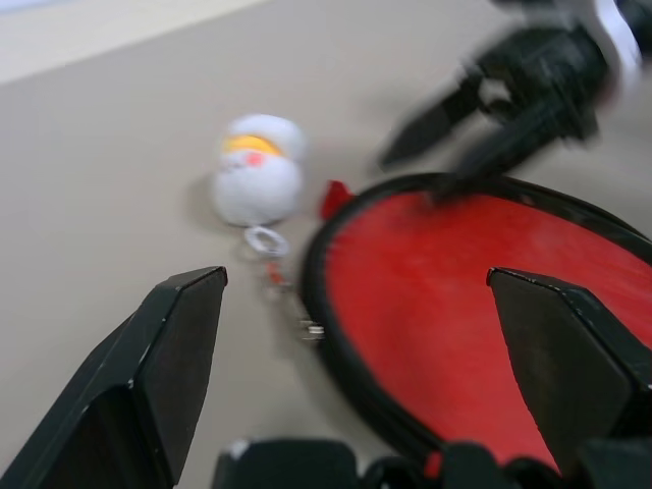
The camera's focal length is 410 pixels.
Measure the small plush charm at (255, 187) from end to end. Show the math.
Real span ≈ 6.5 cm
Edge pixels: (244, 227), (276, 117)
Apparent span = √((276 - 244)² + (227 - 117)²) = 115 px
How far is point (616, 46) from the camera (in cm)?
18.6
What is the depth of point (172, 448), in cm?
6.9
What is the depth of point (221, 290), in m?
0.104
